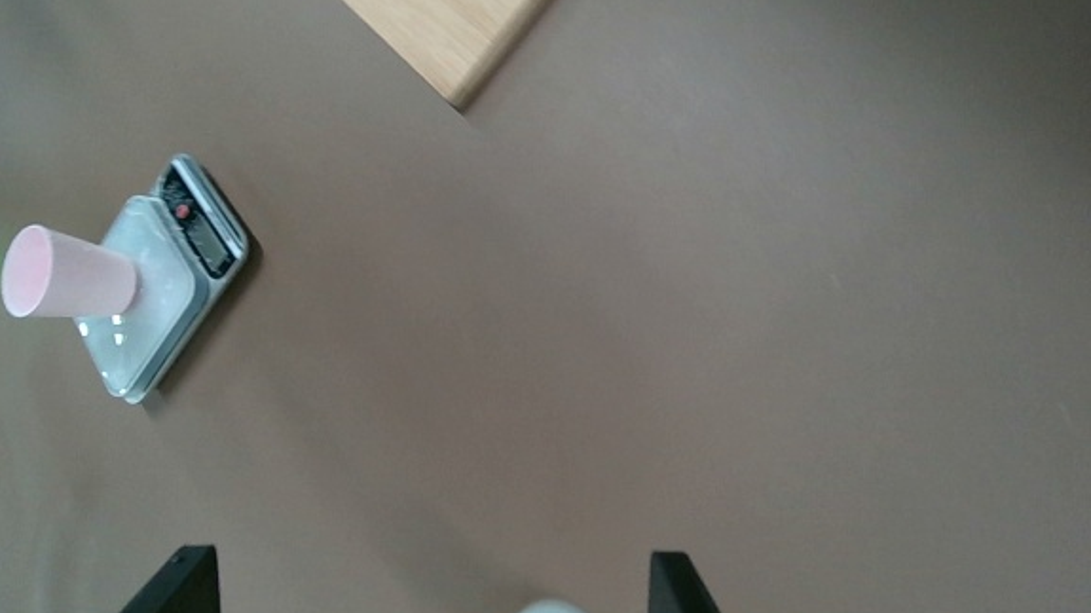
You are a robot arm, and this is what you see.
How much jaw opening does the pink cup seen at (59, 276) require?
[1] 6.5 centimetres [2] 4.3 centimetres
[1] 6.5 centimetres

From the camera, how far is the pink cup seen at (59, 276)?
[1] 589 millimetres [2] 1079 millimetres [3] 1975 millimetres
[1] 589 millimetres

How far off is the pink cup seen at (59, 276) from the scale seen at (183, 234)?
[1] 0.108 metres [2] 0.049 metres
[1] 0.108 metres

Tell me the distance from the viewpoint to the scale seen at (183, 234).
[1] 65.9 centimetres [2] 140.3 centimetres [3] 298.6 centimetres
[1] 65.9 centimetres

